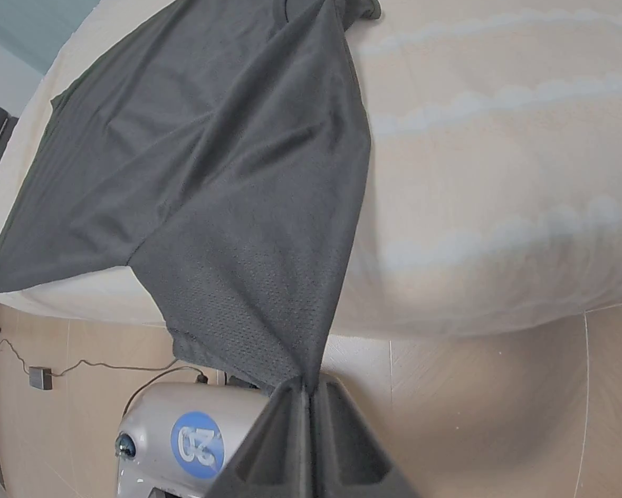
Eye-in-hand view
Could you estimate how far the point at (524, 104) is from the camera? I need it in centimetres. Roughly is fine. 12 centimetres
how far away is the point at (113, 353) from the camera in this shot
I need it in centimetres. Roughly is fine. 74 centimetres
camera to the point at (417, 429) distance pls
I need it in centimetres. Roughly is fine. 43 centimetres
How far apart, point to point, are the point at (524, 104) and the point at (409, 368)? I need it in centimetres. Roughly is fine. 45 centimetres
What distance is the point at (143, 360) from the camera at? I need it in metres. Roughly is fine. 0.69 metres
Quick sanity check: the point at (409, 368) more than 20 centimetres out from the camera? yep
